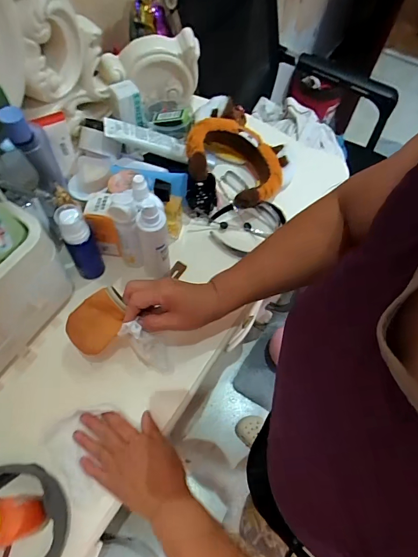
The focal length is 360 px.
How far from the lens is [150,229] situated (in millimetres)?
479

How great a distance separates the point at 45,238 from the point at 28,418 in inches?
10.27

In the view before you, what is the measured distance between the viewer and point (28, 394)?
0.500 meters

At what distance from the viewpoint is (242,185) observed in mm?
641

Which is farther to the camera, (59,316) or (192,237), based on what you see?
(192,237)

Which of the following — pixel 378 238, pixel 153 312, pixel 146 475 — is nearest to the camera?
pixel 378 238

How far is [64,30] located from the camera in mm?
553

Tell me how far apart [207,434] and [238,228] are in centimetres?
82.9

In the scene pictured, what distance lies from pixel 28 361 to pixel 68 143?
0.334m

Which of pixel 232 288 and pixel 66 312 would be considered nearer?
pixel 232 288

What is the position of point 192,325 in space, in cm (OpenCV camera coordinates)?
(-2.2, 6.1, 45.0)

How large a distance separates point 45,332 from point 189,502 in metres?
0.313

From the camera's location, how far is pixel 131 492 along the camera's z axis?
401mm

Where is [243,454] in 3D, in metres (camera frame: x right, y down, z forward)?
(0.113, 0.591, 1.143)

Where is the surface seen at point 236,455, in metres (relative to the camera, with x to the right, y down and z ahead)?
(0.090, 0.594, 1.141)

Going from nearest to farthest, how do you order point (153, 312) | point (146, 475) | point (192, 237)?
point (146, 475)
point (153, 312)
point (192, 237)

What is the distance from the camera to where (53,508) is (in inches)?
15.27

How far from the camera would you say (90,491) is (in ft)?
1.384

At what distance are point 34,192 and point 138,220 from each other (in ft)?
0.456

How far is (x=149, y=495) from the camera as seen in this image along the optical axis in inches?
15.26

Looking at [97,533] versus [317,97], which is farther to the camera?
[317,97]

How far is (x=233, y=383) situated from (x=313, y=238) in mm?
940

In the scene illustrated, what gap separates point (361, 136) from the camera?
2.024m
